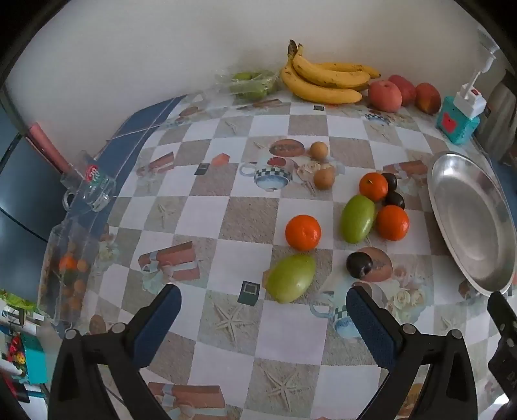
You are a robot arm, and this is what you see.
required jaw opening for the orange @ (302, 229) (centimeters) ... 3.6
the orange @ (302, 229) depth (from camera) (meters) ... 0.188
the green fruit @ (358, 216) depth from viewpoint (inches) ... 7.1
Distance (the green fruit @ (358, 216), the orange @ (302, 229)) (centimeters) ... 5.8
